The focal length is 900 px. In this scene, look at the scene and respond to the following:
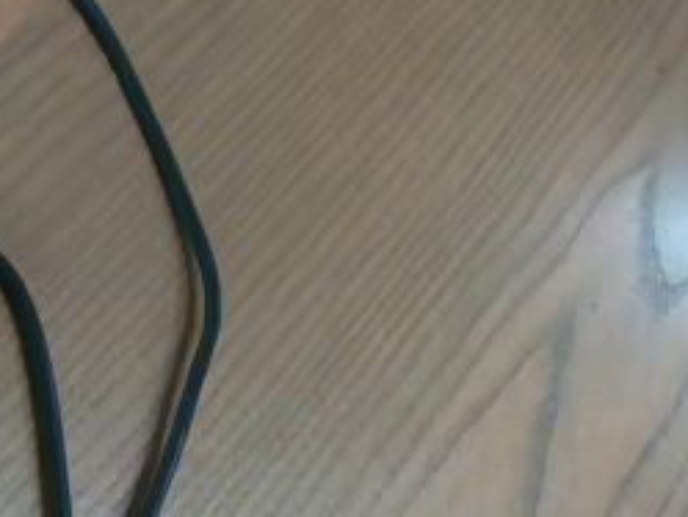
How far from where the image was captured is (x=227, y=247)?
0.254 metres

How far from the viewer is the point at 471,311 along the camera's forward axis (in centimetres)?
29.8

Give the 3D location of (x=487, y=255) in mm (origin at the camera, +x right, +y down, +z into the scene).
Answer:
(49, 0, 309)

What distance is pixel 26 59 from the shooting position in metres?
0.235

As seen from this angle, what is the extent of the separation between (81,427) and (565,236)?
193mm

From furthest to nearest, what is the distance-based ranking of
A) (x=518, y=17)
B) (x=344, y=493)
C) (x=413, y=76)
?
1. (x=518, y=17)
2. (x=413, y=76)
3. (x=344, y=493)

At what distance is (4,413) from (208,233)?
0.074m

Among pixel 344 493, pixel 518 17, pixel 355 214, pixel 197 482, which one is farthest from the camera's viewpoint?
pixel 518 17

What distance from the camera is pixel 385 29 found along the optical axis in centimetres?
30.8

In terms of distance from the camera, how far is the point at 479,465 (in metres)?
0.285

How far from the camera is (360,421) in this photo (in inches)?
10.39

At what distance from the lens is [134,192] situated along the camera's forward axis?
0.243m

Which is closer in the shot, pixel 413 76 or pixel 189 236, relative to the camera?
pixel 189 236

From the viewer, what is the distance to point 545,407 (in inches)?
12.06

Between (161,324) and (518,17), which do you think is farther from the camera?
(518,17)

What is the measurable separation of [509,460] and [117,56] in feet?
0.567

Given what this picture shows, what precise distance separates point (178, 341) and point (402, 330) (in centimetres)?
7.5

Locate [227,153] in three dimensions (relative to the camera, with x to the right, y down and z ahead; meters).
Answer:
(-0.033, -0.029, 0.262)

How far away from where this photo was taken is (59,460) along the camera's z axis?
0.211 m

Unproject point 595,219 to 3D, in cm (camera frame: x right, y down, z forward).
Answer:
(9.6, -1.4, 34.5)

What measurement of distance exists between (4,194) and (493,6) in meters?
0.197

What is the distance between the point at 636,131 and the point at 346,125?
5.73 inches

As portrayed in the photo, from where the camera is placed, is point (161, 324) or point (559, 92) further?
point (559, 92)
